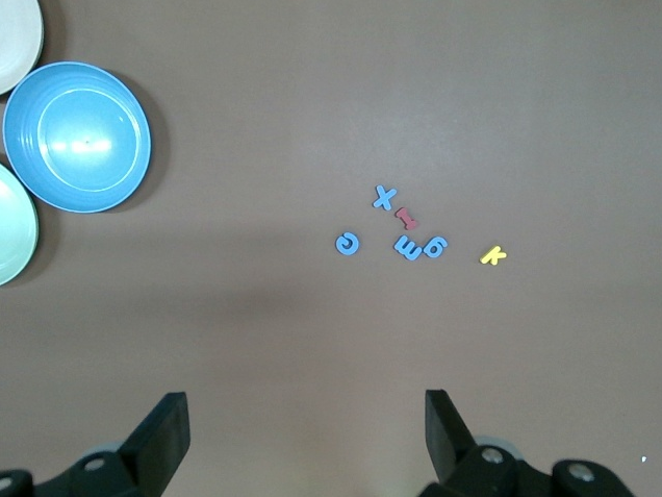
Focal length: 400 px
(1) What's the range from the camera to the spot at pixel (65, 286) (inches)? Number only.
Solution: 23.7
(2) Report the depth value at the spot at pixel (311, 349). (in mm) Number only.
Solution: 618
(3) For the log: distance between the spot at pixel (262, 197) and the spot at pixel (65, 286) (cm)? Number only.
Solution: 32.9
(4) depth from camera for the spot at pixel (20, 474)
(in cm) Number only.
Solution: 9.9
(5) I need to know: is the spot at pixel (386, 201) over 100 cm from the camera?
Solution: No
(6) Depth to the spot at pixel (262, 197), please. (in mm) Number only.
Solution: 578
